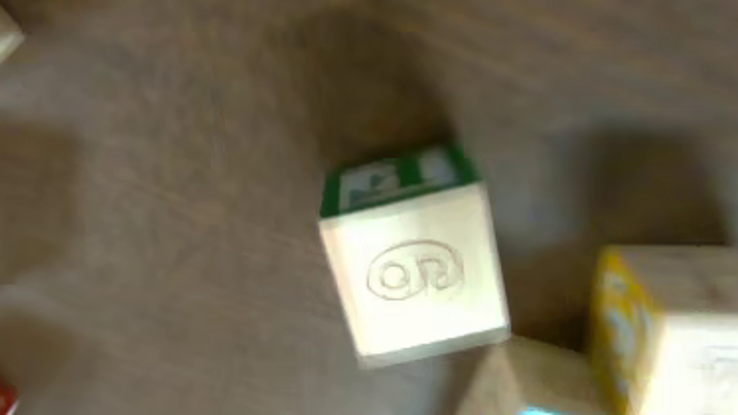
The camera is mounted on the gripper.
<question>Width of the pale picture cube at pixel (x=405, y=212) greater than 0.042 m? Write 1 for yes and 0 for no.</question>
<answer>0</answer>
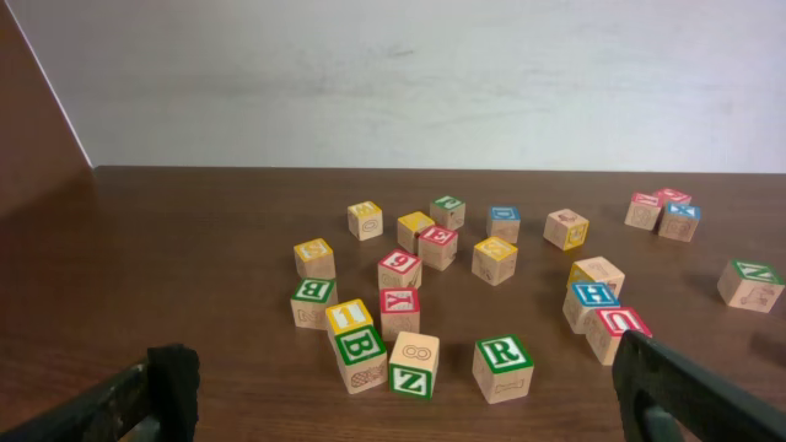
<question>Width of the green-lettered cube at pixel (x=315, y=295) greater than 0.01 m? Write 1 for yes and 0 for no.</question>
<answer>1</answer>
